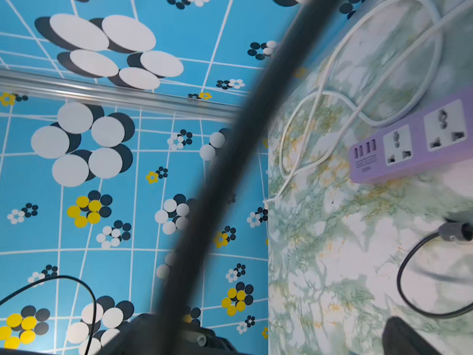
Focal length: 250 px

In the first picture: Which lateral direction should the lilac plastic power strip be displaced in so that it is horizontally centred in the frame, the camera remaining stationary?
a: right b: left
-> b: left
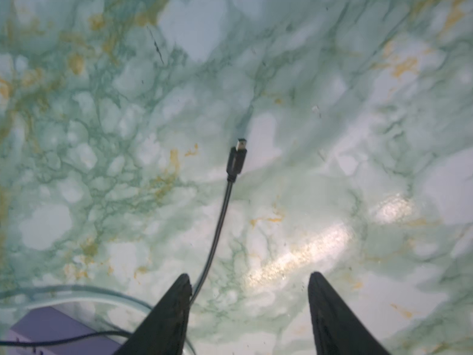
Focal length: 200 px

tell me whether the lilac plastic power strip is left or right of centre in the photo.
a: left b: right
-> a: left
